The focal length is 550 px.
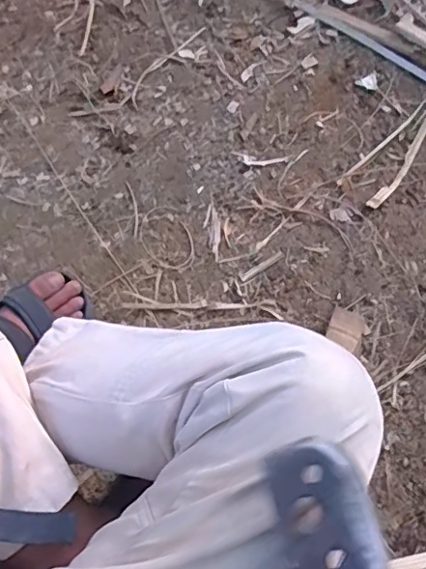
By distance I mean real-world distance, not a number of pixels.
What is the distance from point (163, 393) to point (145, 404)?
0.02 metres

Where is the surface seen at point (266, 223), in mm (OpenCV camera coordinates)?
(75, -85, 777)

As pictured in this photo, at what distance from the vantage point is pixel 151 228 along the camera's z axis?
0.77 meters

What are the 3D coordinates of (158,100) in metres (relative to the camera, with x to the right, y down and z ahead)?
(-0.080, -0.275, 0.852)

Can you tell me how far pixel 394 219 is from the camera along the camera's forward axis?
0.78m

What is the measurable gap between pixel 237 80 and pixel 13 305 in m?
0.49

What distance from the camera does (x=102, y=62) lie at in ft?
2.92

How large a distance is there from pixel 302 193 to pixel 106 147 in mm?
295

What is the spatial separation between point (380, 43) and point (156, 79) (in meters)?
0.36

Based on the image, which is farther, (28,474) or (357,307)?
(357,307)

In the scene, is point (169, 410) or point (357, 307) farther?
point (357, 307)

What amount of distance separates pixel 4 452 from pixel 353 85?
28.79 inches

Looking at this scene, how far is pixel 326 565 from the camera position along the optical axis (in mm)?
308

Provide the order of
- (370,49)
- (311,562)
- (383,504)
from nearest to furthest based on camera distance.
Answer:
1. (311,562)
2. (383,504)
3. (370,49)

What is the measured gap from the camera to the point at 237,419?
0.37m

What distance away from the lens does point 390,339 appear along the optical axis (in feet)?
2.33

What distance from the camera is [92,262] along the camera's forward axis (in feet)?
2.48

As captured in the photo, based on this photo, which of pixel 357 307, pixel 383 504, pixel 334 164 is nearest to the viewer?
pixel 383 504

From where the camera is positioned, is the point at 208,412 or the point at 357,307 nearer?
the point at 208,412

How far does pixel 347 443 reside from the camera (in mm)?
355

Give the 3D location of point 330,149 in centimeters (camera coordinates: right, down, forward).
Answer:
(17.7, -20.1, 82.8)

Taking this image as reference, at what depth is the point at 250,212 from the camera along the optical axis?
0.78 m

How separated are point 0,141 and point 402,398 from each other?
667 millimetres
